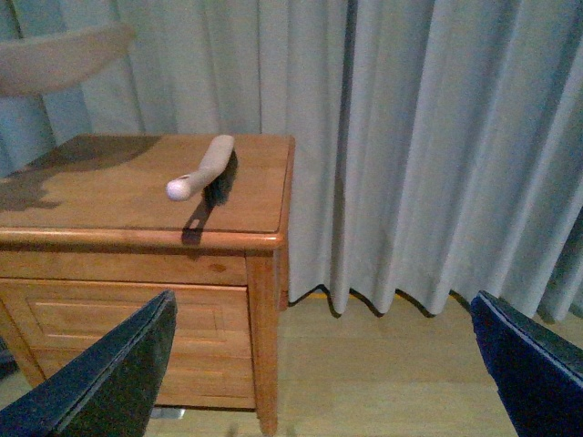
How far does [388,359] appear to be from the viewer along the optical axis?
913 mm

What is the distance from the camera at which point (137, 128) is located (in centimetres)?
80.6

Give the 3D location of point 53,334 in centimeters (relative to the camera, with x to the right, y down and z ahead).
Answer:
(-39.0, 18.4, 58.9)

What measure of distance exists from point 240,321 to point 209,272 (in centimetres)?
10.6

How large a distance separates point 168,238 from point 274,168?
9.46 inches

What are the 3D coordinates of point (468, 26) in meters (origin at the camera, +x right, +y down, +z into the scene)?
(0.340, -0.375, 0.686)

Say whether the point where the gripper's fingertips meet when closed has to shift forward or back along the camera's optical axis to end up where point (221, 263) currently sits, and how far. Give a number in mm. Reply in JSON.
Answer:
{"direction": "forward", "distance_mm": 394}

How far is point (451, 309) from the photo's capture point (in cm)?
105.8

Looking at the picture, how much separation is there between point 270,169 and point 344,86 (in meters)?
0.278

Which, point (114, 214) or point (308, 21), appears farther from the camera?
point (308, 21)

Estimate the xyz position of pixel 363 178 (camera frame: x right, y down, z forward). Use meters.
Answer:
(0.170, -0.103, 0.855)

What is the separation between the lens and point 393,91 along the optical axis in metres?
0.753

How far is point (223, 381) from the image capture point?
2.123ft

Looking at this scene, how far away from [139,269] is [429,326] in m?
0.810

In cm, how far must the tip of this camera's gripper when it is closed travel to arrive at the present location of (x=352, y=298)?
104.4

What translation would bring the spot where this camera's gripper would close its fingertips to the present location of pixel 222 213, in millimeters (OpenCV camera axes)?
(-102, -35, 399)

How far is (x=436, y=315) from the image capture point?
1.037 m

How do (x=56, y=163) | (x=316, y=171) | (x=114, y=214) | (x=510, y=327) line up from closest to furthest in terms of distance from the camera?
(x=510, y=327)
(x=114, y=214)
(x=56, y=163)
(x=316, y=171)

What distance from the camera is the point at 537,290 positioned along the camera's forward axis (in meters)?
0.990

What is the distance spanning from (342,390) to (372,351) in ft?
0.471

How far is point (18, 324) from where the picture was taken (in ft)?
1.900

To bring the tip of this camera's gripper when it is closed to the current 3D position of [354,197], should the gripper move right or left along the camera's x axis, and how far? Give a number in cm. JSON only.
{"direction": "right", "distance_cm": 14.0}

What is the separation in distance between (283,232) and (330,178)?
441 millimetres

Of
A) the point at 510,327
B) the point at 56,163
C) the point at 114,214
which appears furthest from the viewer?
the point at 56,163

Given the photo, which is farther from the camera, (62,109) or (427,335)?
(427,335)

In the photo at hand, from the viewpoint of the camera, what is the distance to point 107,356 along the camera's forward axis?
0.240ft

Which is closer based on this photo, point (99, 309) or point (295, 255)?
point (99, 309)
